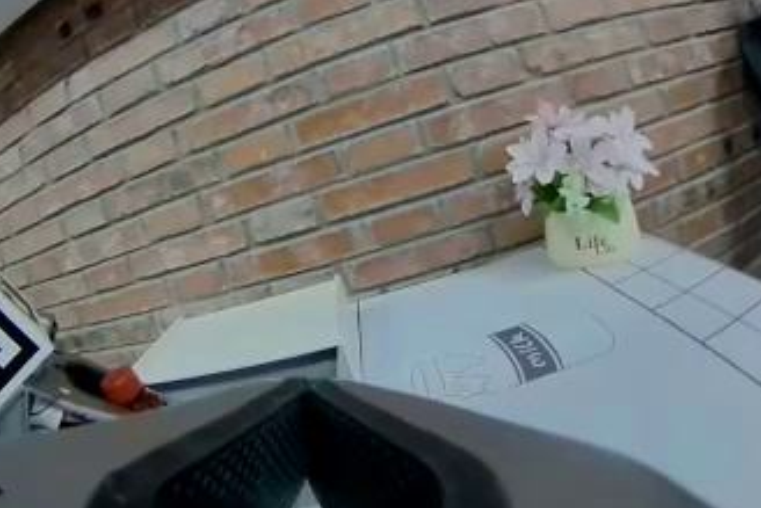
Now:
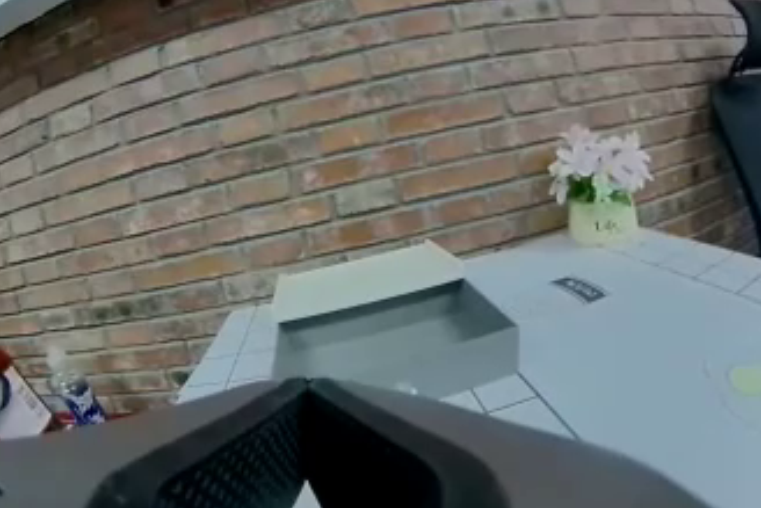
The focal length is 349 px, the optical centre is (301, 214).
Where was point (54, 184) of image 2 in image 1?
[4, 225]
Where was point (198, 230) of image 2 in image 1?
[123, 265]
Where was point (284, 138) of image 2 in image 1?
[187, 161]
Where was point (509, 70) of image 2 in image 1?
[451, 41]
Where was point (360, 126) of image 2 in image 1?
[267, 138]
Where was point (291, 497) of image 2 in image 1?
on the gripper
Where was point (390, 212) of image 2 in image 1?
[314, 235]
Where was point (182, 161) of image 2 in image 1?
[97, 196]
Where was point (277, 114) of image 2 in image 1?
[177, 136]
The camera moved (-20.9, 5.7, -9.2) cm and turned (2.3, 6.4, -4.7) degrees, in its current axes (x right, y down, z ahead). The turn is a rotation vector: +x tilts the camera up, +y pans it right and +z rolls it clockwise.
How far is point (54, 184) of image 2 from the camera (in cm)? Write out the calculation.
In image 1: (4, 225)
Lens distortion: too large to triangulate
Depth by eye ≈ 66.9 cm
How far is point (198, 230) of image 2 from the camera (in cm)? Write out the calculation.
In image 1: (123, 265)
Lens distortion: too large to triangulate
Depth by eye ≈ 66.0 cm
